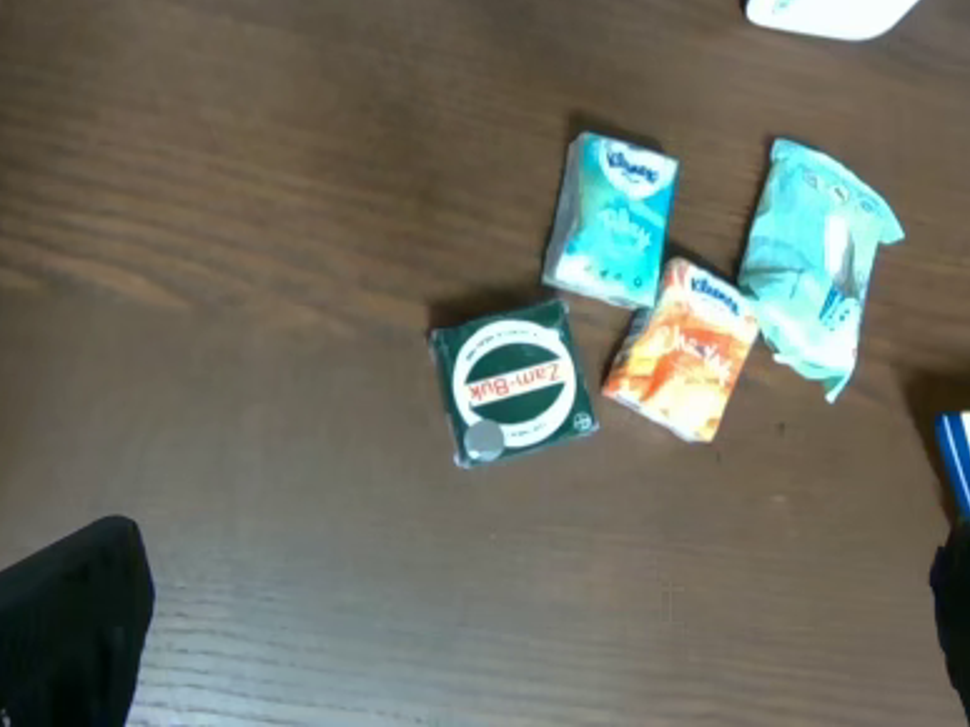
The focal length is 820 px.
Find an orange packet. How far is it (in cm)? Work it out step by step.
Location: (688, 347)
Opposite edges: (652, 420), (722, 281)
Span in pixels = √((722 - 652)² + (420 - 281)²) = 156 px
Physical span ≈ 7.4 cm
Depth = focal length × physical span / span in pixels = 820 × 7.4 / 156 = 38.9 cm
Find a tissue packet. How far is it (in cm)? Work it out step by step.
Location: (820, 226)
Opposite edges: (748, 247), (865, 292)
Span in pixels = √((865 - 748)² + (292 - 247)²) = 125 px
Physical span ≈ 6.0 cm
Depth = focal length × physical span / span in pixels = 820 × 6.0 / 125 = 39.4 cm
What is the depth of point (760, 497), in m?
0.403
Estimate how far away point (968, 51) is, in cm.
48.6
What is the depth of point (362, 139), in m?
0.393
